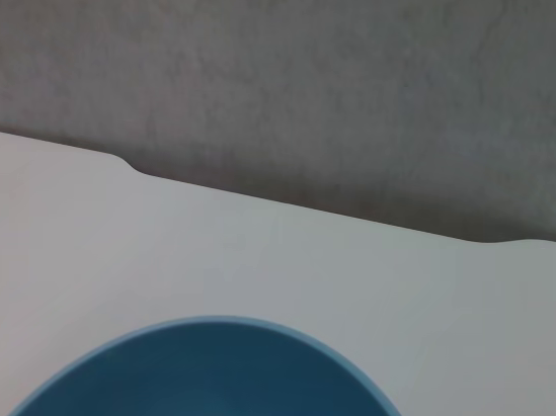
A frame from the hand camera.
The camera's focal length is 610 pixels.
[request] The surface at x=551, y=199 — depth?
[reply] about 504 mm
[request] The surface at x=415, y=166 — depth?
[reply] about 530 mm
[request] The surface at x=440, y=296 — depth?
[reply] about 449 mm
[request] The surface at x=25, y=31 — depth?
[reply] about 623 mm
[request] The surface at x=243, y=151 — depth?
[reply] about 591 mm
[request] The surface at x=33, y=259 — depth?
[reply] about 485 mm
